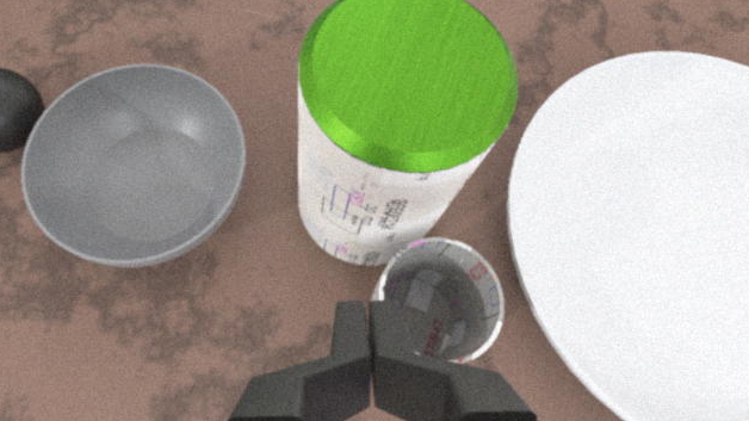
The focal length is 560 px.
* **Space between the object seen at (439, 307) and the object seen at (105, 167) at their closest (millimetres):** 69 mm
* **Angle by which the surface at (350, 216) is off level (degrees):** 90°
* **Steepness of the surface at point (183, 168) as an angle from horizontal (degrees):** 0°
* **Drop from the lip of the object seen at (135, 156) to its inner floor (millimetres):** 31 mm
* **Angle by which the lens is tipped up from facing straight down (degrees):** 20°
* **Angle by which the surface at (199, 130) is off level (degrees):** 41°
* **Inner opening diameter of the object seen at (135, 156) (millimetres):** 90 mm
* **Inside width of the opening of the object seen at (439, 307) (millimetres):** 42 mm
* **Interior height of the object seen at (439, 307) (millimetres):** 57 mm
